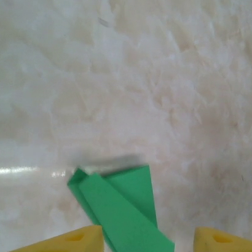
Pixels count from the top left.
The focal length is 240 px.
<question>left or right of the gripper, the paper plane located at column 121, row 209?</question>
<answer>left</answer>
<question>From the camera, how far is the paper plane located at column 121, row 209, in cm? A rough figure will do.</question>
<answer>about 20 centimeters</answer>
